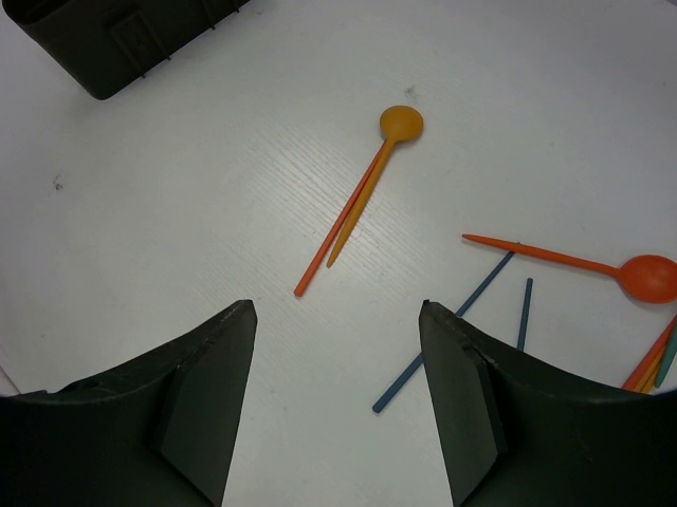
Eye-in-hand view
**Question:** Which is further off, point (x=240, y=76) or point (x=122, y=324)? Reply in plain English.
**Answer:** Point (x=240, y=76), by depth.

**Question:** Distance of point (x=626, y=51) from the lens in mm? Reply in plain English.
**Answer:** I'd say 407 mm.

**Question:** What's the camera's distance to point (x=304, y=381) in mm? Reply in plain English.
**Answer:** That's 335 mm.

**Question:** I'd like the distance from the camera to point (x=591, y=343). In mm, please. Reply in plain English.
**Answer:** I'd say 330 mm.

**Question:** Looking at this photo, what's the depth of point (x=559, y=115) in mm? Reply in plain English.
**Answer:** 391 mm, roughly.

